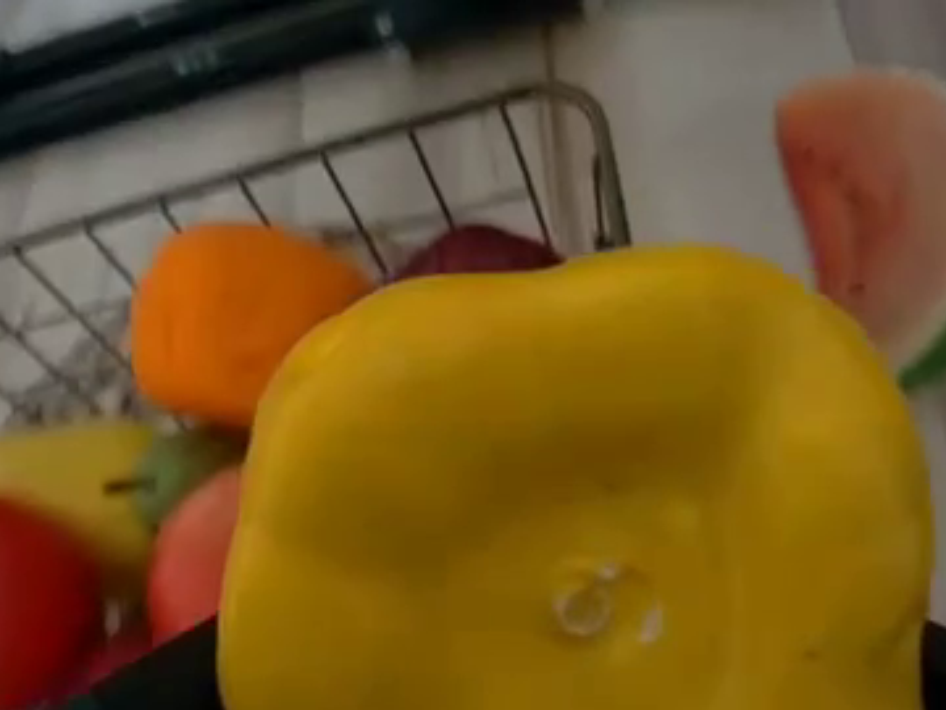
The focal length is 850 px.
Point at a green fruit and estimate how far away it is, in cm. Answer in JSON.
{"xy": [187, 456], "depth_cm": 27.2}
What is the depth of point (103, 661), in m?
0.28
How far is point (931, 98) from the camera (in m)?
0.32
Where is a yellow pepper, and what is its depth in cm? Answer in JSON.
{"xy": [579, 579], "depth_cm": 7.9}
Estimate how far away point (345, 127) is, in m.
0.46
